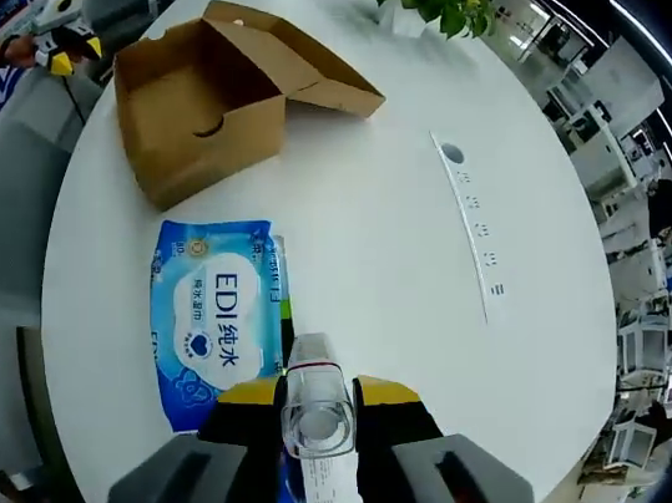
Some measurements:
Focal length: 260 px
Looking at this photo, what's the depth of the open shoe box at [208, 94]? [inches] Answer in JSON. -> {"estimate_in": 11.9}
The wipes packet at [216, 323] — depth? [inches] Answer in JSON. -> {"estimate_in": 7.4}
I need to know: is the desk at [418, 280] nearer the camera than pixel [388, 50] is? Answer in JSON. -> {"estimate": true}
